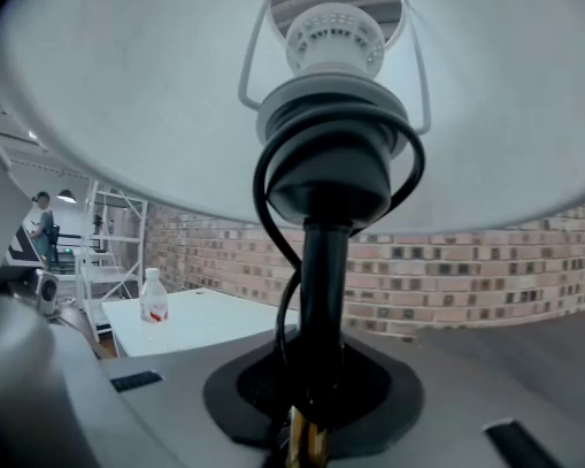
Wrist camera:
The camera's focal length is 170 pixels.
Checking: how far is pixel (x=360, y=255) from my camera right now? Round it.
about 65 cm
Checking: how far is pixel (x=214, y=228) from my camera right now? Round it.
about 106 cm
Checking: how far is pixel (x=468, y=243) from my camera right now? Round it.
about 45 cm
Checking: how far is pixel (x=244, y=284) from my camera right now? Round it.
about 91 cm
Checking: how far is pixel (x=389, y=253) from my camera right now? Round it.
about 59 cm
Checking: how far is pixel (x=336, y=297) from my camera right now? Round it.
about 7 cm
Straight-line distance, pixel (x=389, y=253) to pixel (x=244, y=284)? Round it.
about 73 cm
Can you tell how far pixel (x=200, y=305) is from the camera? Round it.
about 75 cm
